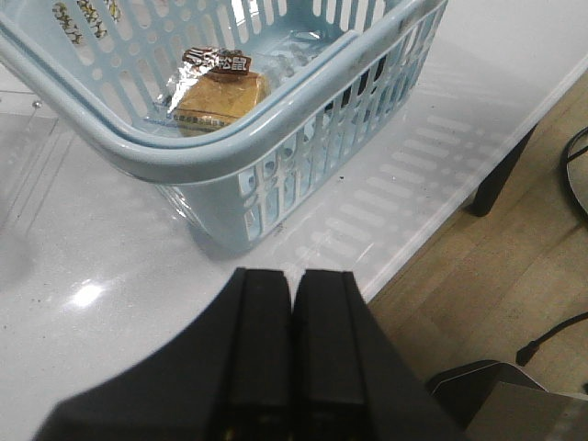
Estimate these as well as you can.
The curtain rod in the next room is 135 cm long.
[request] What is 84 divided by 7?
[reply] 12
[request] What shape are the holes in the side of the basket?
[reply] Elongated ovals
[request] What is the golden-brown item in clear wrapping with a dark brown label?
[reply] It looks like a packaged piece of bread or cake.
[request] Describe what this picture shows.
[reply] A light blue plastic basket holding a packaged snack sits on a white table above a wooden floor, with dark gripper fingers at the bottom of the view.
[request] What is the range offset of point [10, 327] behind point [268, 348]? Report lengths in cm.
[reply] Approx. 27.5 centimetres
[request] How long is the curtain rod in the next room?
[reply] The curtain rod is 135 cm long.
